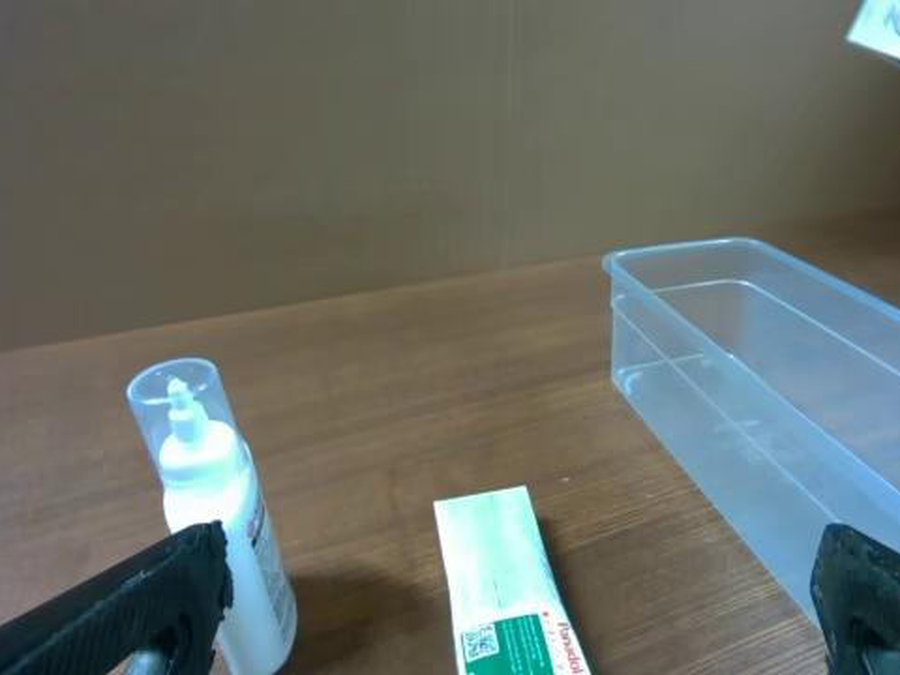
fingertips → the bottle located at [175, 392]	6.5 in.
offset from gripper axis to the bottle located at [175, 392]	Left: 4.7 in, then down: 1.4 in.
